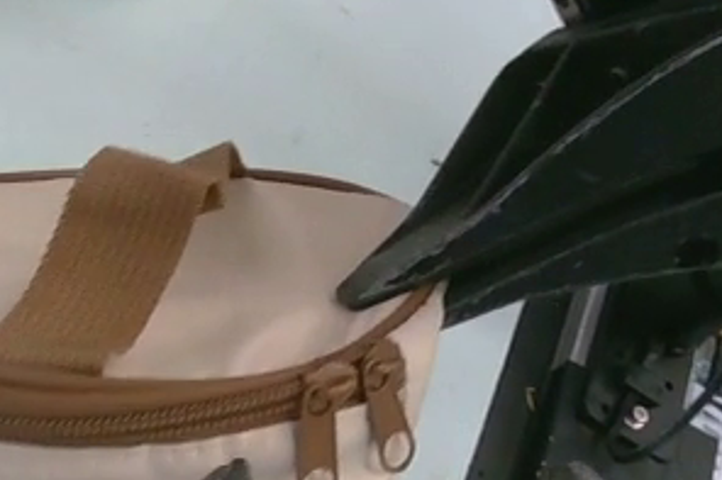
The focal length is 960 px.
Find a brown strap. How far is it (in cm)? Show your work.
Position in the image: (132, 208)
Endpoints: (59, 224), (163, 289)
Size in the image = sqrt((163 - 59)^2 + (289 - 224)^2) = 123 px
Physical size: about 2.3 cm
Depth = focal length * physical size / size in the image = 960 * 2.3 / 123 = 18.0 cm
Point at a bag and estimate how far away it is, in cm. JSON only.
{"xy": [35, 354], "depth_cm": 18.5}
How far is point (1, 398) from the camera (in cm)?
18.0
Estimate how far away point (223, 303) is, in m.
0.22
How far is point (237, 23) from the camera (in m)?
0.54
